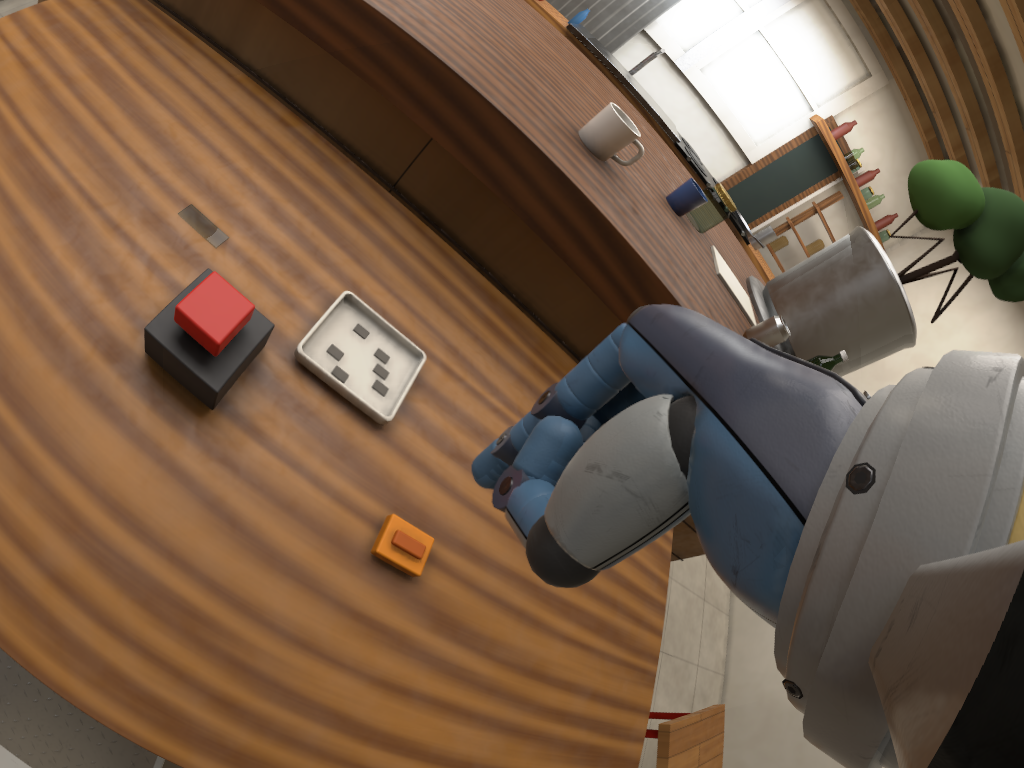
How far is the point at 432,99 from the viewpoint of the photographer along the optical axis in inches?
22.28

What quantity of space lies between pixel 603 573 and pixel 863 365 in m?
1.198

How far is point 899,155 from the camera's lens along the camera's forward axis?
2548 mm

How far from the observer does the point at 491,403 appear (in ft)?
2.138

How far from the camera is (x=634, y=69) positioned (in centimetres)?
256.0

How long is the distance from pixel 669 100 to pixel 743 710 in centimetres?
457.2

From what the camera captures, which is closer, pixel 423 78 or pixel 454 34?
pixel 423 78

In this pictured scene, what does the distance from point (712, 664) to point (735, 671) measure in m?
0.228

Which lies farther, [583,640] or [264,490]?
[583,640]

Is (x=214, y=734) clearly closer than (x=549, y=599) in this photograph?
Yes

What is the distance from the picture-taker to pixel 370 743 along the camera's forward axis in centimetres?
33.6

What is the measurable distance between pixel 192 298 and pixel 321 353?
182 mm

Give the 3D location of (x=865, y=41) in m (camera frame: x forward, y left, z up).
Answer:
(1.985, -2.850, 2.761)

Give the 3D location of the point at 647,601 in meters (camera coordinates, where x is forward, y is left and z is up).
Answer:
(0.715, -0.246, -0.394)

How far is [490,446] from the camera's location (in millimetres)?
148

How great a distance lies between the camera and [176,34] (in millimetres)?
458

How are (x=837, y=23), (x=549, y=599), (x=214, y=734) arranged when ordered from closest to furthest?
(x=214, y=734)
(x=549, y=599)
(x=837, y=23)

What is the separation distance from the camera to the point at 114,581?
0.818 feet

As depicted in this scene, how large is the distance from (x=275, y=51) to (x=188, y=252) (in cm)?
52.1

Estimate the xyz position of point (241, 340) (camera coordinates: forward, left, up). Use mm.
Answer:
(380, 266, 43)

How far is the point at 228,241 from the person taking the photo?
451mm

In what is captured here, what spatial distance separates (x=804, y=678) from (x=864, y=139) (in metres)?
4.564

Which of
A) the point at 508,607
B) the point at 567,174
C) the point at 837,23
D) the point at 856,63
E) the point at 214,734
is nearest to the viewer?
the point at 214,734
